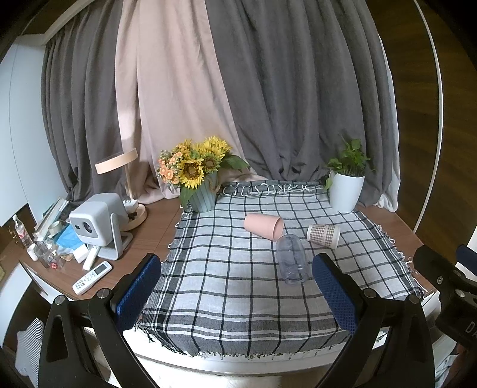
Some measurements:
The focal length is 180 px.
width across the pink cup @ <264, 225> (m): 0.070
the pink cup @ <264, 225> maximum length (m): 0.126
the checked cloth @ <226, 286> distance from viewpoint (m): 0.404
farther from camera (the houndstooth paper cup @ <323, 235> vs the sunflower vase @ <202, 196>): sunflower vase
distance the white potted plant @ <345, 191> to the sunflower vase @ <202, 196> (m): 0.527
depth of the pink cup @ <264, 225> (m): 0.518
the lamp @ <117, 161> z distance from camera (m): 0.518
